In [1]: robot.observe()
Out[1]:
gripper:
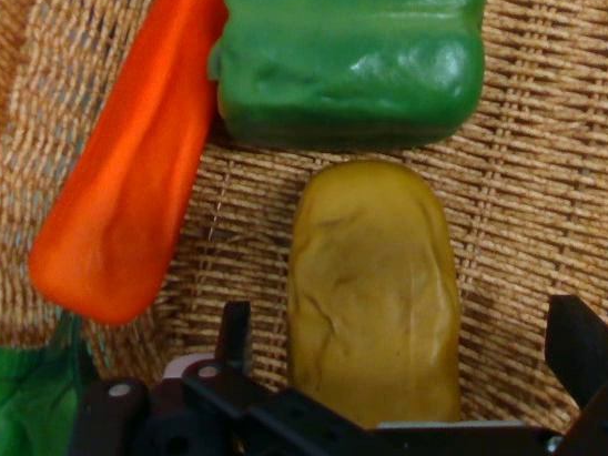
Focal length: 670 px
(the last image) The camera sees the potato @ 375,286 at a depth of 0.184 meters.
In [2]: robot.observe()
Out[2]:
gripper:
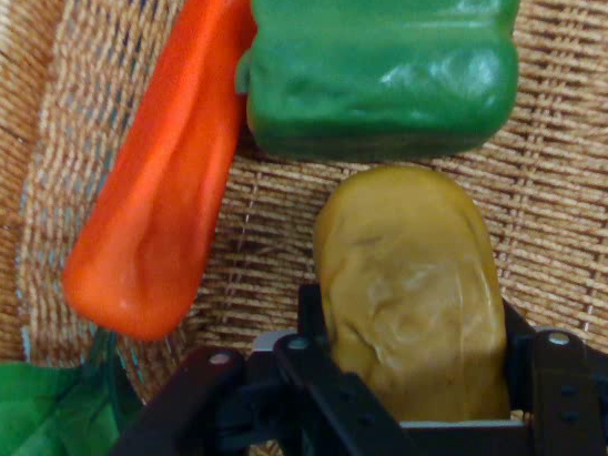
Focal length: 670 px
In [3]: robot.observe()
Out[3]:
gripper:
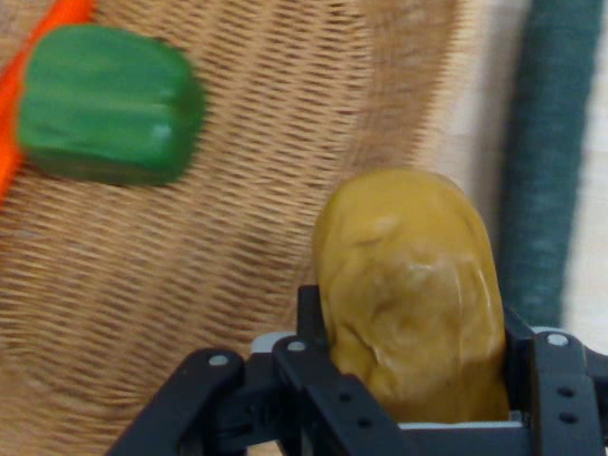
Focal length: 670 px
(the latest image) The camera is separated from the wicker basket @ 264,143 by 0.355 meters.
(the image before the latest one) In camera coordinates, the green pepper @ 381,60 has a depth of 0.188 meters.
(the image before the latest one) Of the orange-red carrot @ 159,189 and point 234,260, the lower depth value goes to the orange-red carrot @ 159,189.
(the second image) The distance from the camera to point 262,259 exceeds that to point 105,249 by 0.044 meters.
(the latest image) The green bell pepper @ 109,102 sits 0.305 meters from the camera.
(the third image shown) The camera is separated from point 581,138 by 0.313 meters.
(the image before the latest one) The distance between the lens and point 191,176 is 0.217 meters.
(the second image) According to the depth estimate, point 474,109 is 0.190 meters from the camera.
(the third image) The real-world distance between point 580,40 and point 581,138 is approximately 0.045 meters.
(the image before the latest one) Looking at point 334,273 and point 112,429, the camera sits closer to point 334,273.
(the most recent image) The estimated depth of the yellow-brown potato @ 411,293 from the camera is 0.153 meters.
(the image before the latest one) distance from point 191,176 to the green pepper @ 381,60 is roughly 0.071 meters
